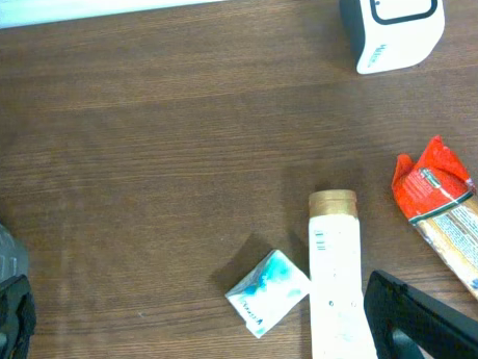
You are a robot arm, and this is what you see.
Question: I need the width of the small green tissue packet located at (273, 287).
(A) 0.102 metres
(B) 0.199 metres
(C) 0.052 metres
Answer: C

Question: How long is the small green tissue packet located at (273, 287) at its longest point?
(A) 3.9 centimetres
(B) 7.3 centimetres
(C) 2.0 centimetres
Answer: B

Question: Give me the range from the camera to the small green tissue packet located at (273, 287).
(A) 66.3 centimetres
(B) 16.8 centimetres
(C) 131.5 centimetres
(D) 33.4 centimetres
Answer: D

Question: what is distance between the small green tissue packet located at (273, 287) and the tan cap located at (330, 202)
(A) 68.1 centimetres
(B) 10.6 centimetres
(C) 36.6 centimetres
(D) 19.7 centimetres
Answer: B

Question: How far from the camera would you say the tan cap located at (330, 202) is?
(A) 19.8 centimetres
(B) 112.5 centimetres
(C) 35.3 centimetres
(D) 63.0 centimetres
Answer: C

